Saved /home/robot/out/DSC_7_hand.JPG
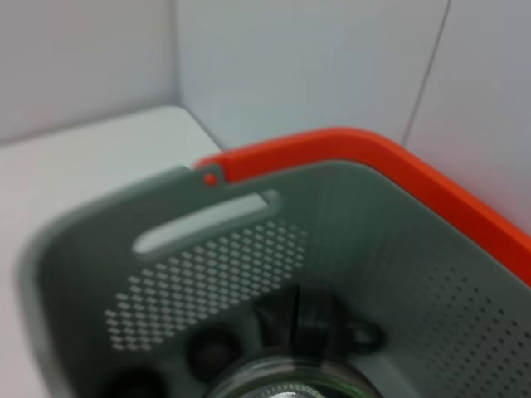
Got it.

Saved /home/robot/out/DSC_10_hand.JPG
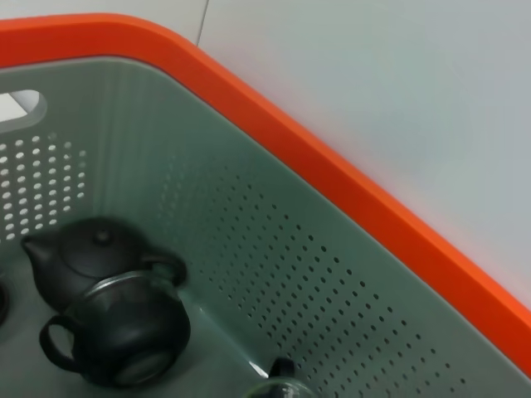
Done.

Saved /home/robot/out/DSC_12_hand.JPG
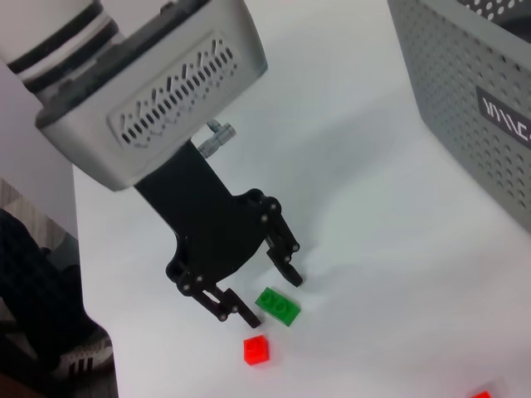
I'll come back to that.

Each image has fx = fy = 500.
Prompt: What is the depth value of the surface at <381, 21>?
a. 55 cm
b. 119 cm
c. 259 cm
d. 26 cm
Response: a. 55 cm

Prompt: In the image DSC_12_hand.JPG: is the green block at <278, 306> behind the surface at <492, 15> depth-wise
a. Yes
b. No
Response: b. No

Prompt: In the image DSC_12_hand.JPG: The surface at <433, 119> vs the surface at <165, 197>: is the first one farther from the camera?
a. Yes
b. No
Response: a. Yes

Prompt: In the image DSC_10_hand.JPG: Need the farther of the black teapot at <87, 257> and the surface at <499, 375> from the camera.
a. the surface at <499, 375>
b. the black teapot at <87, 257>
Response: b. the black teapot at <87, 257>

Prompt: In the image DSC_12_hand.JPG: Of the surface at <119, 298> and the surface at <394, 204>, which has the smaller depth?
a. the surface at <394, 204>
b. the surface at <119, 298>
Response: a. the surface at <394, 204>

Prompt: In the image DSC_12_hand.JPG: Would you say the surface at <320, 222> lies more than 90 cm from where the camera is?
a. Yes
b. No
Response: b. No

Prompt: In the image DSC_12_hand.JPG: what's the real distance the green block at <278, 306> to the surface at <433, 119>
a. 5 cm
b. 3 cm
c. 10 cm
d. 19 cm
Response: d. 19 cm

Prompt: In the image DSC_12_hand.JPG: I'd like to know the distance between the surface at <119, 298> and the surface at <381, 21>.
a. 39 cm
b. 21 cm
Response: a. 39 cm

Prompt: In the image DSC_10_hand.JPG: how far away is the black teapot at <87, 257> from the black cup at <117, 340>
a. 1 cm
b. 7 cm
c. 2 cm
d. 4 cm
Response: b. 7 cm

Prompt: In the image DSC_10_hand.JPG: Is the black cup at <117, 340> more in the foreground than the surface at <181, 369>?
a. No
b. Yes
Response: b. Yes

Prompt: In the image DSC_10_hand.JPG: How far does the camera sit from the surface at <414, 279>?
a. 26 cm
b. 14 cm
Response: a. 26 cm

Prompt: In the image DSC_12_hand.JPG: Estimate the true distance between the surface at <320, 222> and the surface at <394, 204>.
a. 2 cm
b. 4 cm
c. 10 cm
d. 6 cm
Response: d. 6 cm

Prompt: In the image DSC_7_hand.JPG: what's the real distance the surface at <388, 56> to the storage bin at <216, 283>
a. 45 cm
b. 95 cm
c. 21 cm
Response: c. 21 cm

